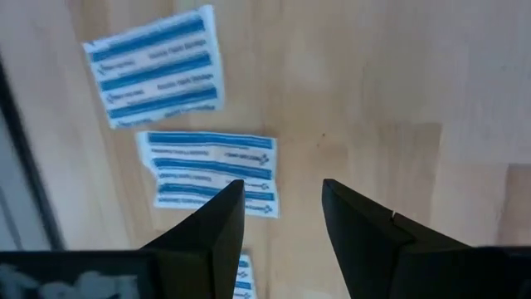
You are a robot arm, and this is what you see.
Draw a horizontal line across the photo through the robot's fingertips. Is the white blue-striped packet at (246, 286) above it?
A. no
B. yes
A. no
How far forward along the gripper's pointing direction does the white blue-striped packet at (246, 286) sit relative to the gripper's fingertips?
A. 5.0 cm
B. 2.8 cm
A. 5.0 cm
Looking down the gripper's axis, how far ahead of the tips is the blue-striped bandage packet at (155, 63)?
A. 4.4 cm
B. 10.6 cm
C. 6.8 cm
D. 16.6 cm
C. 6.8 cm
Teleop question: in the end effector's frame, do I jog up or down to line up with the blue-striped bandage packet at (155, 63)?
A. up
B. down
A. up
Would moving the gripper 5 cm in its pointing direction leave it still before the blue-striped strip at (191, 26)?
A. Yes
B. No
A. Yes
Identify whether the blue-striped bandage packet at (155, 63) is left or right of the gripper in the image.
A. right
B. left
B. left
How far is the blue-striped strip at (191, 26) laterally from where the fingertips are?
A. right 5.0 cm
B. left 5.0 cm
B. left 5.0 cm
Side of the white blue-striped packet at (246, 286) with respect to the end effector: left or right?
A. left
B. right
A. left
